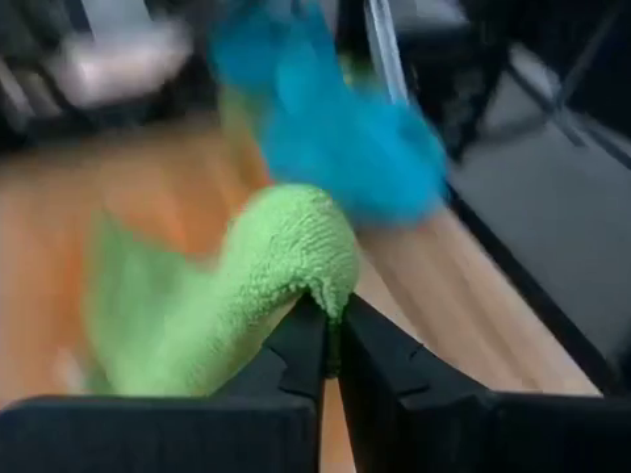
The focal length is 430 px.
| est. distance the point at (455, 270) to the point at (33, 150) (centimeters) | 40 |
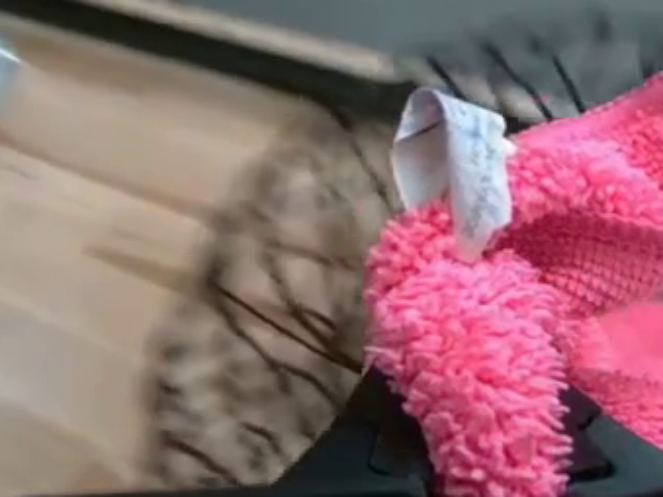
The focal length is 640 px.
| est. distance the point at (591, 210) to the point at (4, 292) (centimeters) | 39 |
